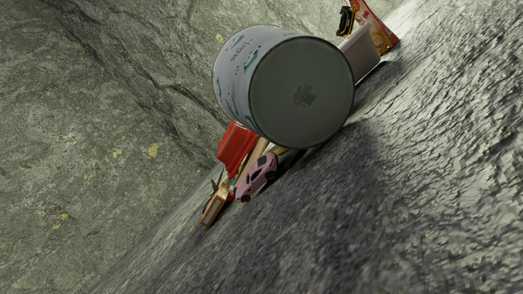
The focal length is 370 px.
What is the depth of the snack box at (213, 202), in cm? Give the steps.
Endpoints: (227, 184), (203, 225)
Real size ~ 11.3 cm
Size in pixels = sqrt((227 - 203)**2 + (225 - 184)**2) = 48 px
Distance = focal length * real size / size in pixels = 370 * 11.3 / 48 = 87.1 cm
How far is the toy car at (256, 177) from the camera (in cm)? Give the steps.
Endpoints: (234, 198), (277, 157)
Real size ~ 11.4 cm
Size in pixels = sqrt((277 - 234)**2 + (198 - 157)**2) = 59 px
Distance = focal length * real size / size in pixels = 370 * 11.4 / 59 = 71.5 cm
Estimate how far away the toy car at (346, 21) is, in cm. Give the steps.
Endpoints: (348, 6), (343, 36)
Real size ~ 7.9 cm
Size in pixels = sqrt((348 - 343)**2 + (36 - 6)**2) = 30 px
Distance = focal length * real size / size in pixels = 370 * 7.9 / 30 = 97.4 cm
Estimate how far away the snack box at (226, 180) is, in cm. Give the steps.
Endpoints: (244, 158), (209, 196)
Real size ~ 15.7 cm
Size in pixels = sqrt((244 - 209)**2 + (196 - 158)**2) = 52 px
Distance = focal length * real size / size in pixels = 370 * 15.7 / 52 = 111.7 cm
